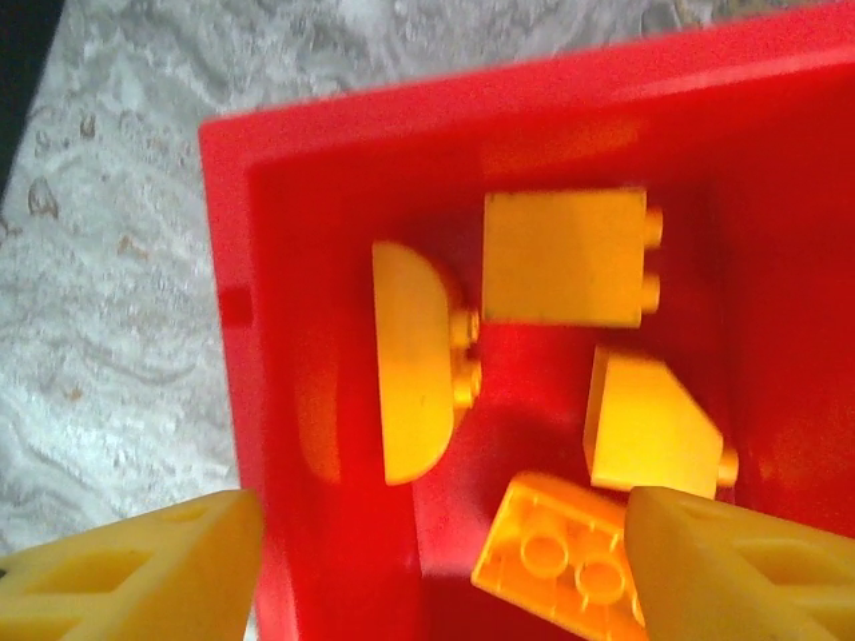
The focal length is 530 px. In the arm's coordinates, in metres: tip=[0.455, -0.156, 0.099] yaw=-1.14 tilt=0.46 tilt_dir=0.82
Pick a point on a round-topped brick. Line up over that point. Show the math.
Round-topped brick: at (417, 361)
Where the gripper would land: (485, 427)
Error right in the image ≈ -0.015 m
Error up in the image ≈ 0.023 m
Image right, in the arm's axes = (cos(yaw), sin(yaw)) = (cos(-1.14), sin(-1.14)) = (0.418, -0.909)
Image up, in the arm's axes = (-sin(yaw), cos(yaw)) = (0.909, 0.418)
Move = error right × image right + error up × image up = -0.015 × (0.418, -0.909) + 0.023 × (0.909, 0.418) = (0.015, 0.023) m
New position = tip + move = (0.455, -0.156) + (0.015, 0.023) = (0.470, -0.133) m
Distance to move = √(0.015² + 0.023²) = 0.027 m
Lined up before moving (within 0.02 m)? 0.027 ≥ 0.02, so no
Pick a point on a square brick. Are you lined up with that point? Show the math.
Square brick: at (568, 255)
Where the gripper would land: (485, 427)
Error right in the image ≈ 0.024 m
Error up in the image ≈ 0.050 m
Image right, in the arm's axes = (cos(yaw), sin(yaw)) = (cos(-1.14), sin(-1.14)) = (0.418, -0.909)
Image up, in the arm's axes = (-sin(yaw), cos(yaw)) = (0.909, 0.418)
Move = error right × image right + error up × image up = 0.024 × (0.418, -0.909) + 0.050 × (0.909, 0.418) = (0.055, -0.001) m
New position = tip + move = (0.455, -0.156) + (0.055, -0.001) = (0.510, -0.157) m
Distance to move = √(0.055² + (-0.001)²) = 0.055 m
Lined up (within 0.02 m)? 0.055 ≥ 0.02, so no
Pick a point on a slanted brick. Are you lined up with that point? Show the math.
Slanted brick: at (651, 425)
Where the gripper would land: (485, 427)
Error right in the image ≈ 0.044 m
Error up in the image ≈ 0.009 m
Image right, in the arm's axes = (cos(yaw), sin(yaw)) = (cos(-1.14), sin(-1.14)) = (0.418, -0.909)
Image up, in the arm's axes = (-sin(yaw), cos(yaw)) = (0.909, 0.418)
Move = error right × image right + error up × image up = 0.044 × (0.418, -0.909) + 0.009 × (0.909, 0.418) = (0.027, -0.036) m
New position = tip + move = (0.455, -0.156) + (0.027, -0.036) = (0.482, -0.192) m
Distance to move = √(0.027² + (-0.036)²) = 0.045 m
Lined up (within 0.02 m)? 0.045 ≥ 0.02, so no
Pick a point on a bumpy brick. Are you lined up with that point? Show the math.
Bumpy brick: at (561, 558)
Where the gripper would land: (485, 427)
Error right in the image ≈ 0.023 m
Error up in the image ≈ -0.031 m
Image right, in the arm's axes = (cos(yaw), sin(yaw)) = (cos(-1.14), sin(-1.14)) = (0.418, -0.909)
Image up, in the arm's axes = (-sin(yaw), cos(yaw)) = (0.909, 0.418)
Move = error right × image right + error up × image up = 0.023 × (0.418, -0.909) + (-0.031) × (0.909, 0.418) = (-0.019, -0.034) m
New position = tip + move = (0.455, -0.156) + (-0.019, -0.034) = (0.436, -0.190) m
Distance to move = √((-0.019)² + (-0.034)²) = 0.039 m
Lined up (within 0.02 m)? 0.039 ≥ 0.02, so no
